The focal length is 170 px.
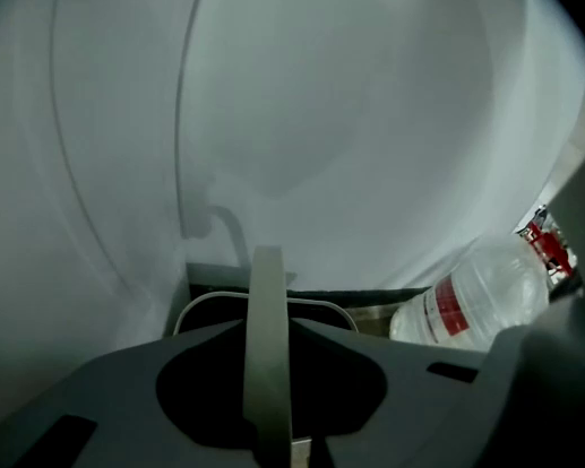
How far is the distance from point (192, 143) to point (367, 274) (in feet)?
1.199

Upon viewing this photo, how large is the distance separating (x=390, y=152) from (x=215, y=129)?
170mm

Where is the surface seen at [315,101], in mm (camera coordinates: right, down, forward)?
(21, -107, 119)

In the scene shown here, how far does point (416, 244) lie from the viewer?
302mm

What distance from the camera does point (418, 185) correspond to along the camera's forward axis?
0.656 ft

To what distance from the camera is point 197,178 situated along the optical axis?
14.3 centimetres

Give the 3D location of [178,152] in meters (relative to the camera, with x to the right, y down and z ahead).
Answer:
(-0.098, -0.074, 0.122)

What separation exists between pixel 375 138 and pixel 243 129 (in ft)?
0.401

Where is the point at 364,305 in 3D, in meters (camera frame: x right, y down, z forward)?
(0.218, 0.209, 0.469)

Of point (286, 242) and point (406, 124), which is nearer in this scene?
point (406, 124)

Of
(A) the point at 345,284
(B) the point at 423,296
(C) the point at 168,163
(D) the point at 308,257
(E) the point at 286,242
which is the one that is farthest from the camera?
(B) the point at 423,296

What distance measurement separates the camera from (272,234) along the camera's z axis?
0.215 meters

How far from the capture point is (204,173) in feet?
0.465

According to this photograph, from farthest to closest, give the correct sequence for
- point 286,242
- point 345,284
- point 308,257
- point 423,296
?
1. point 423,296
2. point 345,284
3. point 308,257
4. point 286,242

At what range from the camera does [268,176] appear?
0.524 feet

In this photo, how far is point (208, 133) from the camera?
11.9 centimetres

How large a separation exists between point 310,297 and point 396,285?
10.16 inches

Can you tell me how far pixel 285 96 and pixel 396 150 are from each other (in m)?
0.126

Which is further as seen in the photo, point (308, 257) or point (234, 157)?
point (308, 257)

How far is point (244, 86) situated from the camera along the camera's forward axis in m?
0.101

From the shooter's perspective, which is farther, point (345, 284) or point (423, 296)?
point (423, 296)

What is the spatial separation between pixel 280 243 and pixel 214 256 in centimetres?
9.6

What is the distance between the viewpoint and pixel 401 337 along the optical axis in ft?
1.265
